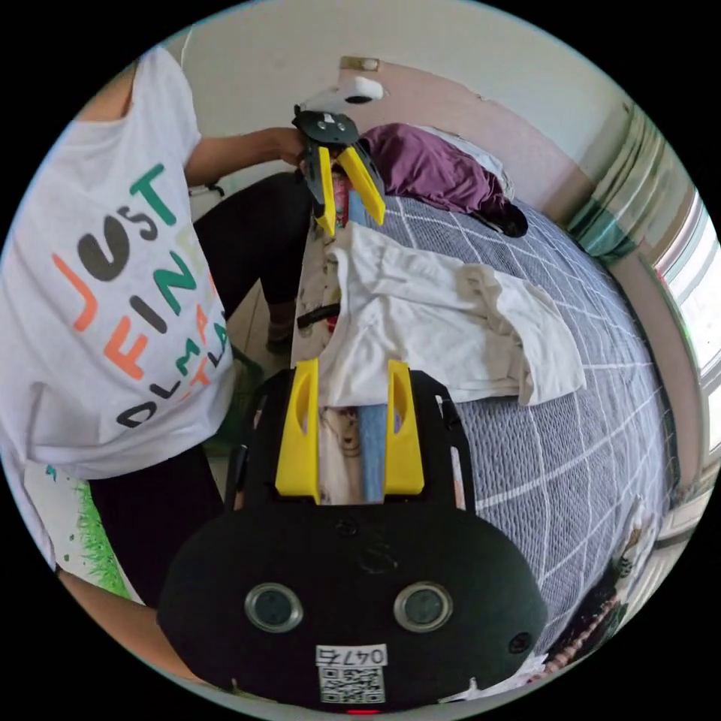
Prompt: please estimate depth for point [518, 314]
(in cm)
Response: 29.0 centimeters

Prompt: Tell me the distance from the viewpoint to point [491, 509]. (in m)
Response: 0.193 meters

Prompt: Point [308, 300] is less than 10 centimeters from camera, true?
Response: No

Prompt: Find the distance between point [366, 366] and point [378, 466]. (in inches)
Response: 4.1 inches

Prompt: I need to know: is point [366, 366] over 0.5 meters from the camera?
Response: No

